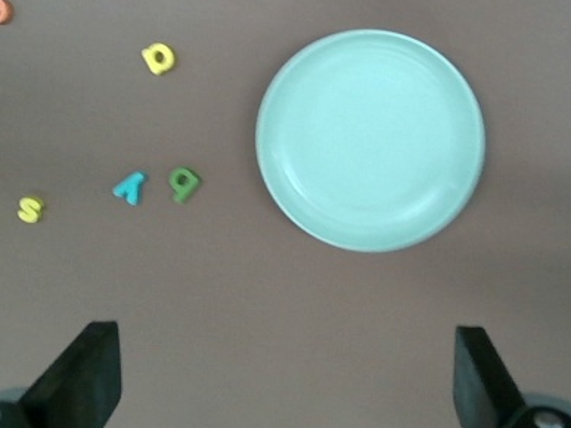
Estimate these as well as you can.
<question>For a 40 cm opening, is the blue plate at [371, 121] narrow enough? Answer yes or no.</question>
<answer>yes</answer>
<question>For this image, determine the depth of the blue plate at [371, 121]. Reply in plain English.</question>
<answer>The blue plate at [371, 121] is at a depth of 0.522 m.</answer>
